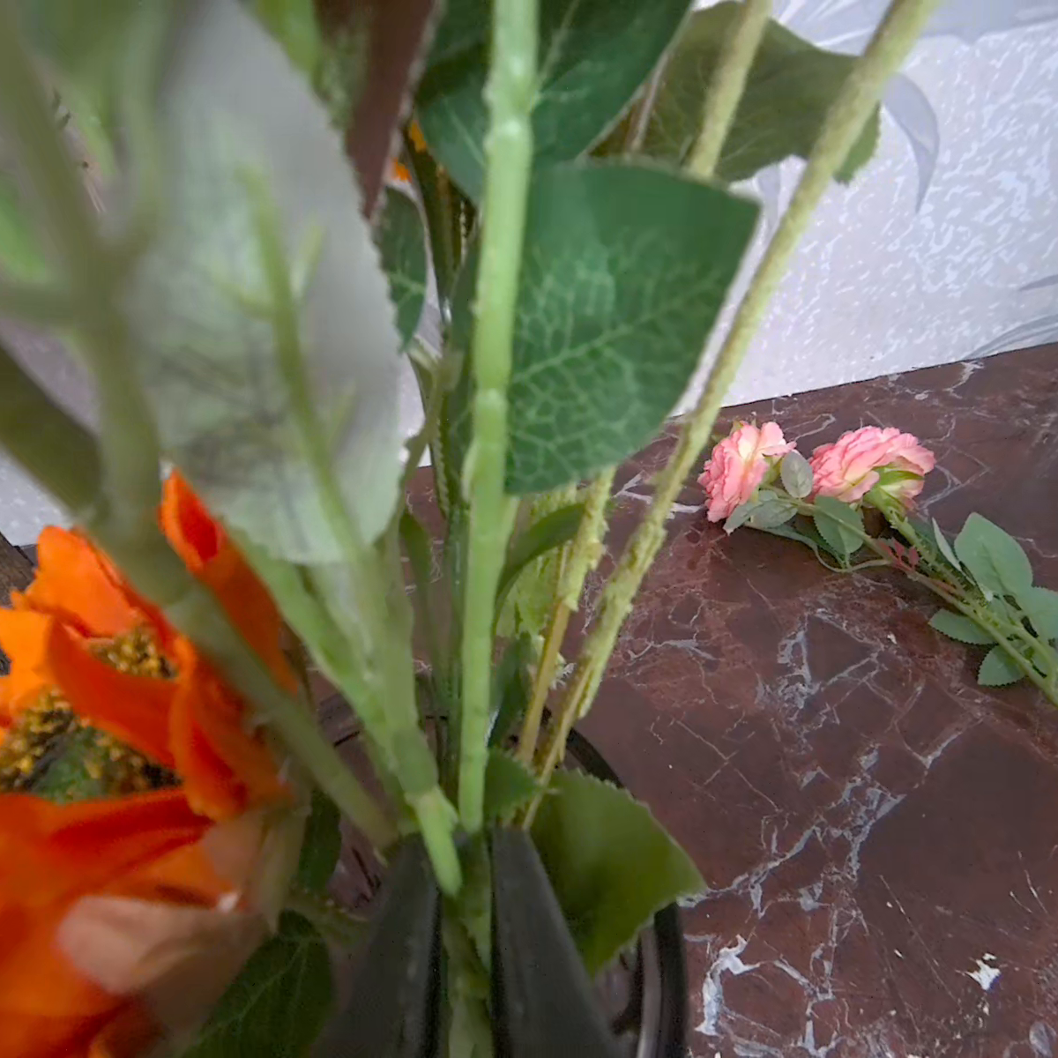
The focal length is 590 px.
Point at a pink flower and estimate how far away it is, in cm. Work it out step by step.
Pixel: (741, 460)
Endpoints: (708, 499), (775, 424)
Size in the image = √((775 − 708)² + (499 − 424)²) = 101 px
True size ≈ 6.6 cm
Distance from the camera = focal length × true size / size in the image = 590 × 6.6 / 101 = 38.6 cm
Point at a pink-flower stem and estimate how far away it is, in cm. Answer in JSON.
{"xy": [1017, 641], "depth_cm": 34.2}
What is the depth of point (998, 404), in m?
0.50
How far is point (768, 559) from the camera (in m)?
0.42
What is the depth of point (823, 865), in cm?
29.3
